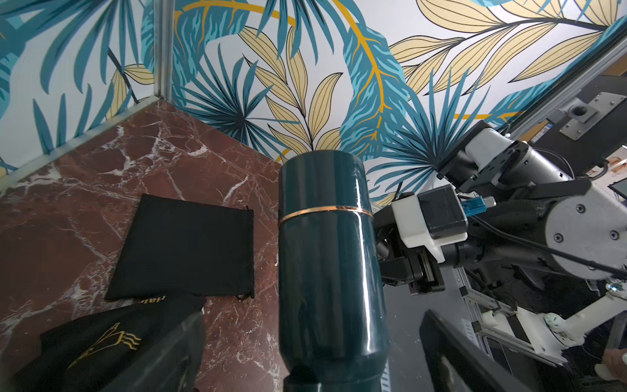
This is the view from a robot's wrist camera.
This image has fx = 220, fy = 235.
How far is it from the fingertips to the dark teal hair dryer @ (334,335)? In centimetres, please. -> It measures 1.7cm.
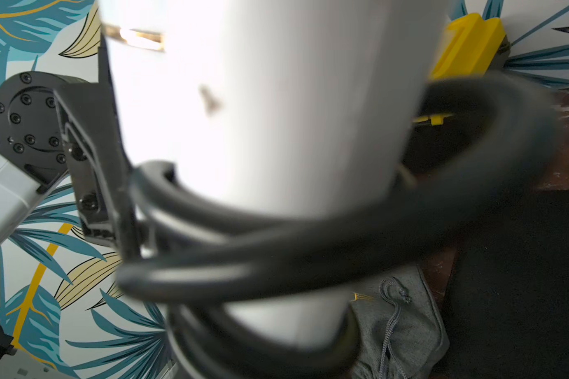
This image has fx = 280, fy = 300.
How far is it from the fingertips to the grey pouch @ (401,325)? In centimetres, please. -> It measures 27.9cm.
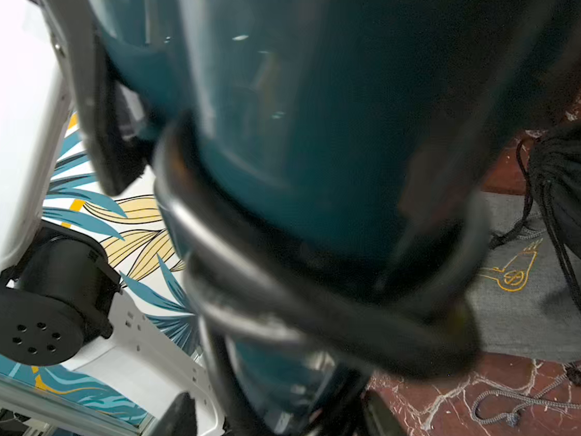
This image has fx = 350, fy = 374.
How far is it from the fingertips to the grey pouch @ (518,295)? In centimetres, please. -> It measures 32.1cm.
